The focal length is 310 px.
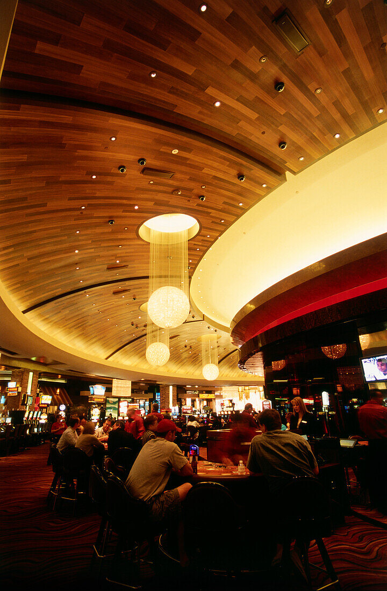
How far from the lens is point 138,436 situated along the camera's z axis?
6.78 m

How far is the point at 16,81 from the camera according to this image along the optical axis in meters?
3.65

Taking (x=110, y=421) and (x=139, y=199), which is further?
(x=110, y=421)

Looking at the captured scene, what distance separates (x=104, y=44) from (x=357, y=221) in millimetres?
4929

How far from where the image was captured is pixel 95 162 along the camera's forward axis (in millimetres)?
5020

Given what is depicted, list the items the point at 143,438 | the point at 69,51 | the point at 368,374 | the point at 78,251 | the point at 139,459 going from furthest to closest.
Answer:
1. the point at 78,251
2. the point at 368,374
3. the point at 143,438
4. the point at 69,51
5. the point at 139,459

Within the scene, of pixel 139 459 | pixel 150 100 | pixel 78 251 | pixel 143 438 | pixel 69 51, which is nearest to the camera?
pixel 139 459

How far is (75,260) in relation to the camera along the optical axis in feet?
27.9

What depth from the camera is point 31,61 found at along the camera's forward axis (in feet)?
11.4

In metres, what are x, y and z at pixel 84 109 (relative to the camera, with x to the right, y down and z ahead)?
(-1.41, -2.41, 4.05)

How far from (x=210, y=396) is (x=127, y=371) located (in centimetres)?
924

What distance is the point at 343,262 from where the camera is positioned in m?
5.55

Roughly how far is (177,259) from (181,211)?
2.31m

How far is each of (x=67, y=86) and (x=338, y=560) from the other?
5829 millimetres

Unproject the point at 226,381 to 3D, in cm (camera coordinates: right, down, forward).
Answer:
(280, 738, 2697)

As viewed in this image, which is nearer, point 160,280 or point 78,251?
point 78,251

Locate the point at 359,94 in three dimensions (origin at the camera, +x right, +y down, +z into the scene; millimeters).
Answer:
(2122, -2568, 3998)

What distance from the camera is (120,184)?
5637mm

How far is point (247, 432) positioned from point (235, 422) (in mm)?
801

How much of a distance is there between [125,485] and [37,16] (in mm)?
4497

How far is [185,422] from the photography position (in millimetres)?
16688

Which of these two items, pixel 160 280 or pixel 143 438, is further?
pixel 160 280

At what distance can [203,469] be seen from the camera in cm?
332
